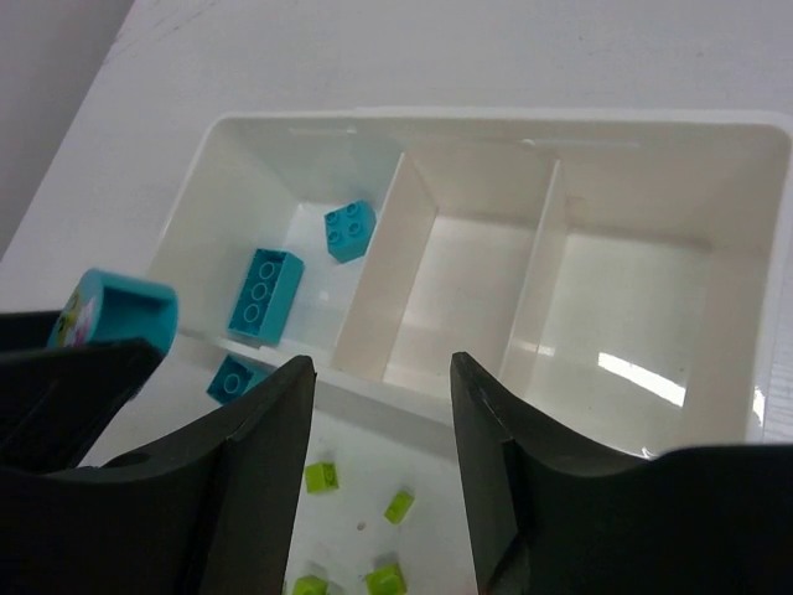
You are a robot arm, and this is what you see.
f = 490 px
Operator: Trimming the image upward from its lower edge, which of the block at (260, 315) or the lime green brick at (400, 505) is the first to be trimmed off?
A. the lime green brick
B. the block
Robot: A. the lime green brick
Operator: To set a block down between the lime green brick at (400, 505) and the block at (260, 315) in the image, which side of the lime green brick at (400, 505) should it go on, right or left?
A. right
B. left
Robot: B. left
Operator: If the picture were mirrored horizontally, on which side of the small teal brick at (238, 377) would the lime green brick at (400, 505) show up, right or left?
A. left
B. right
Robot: A. left
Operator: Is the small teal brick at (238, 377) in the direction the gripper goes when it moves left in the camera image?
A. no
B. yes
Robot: B. yes
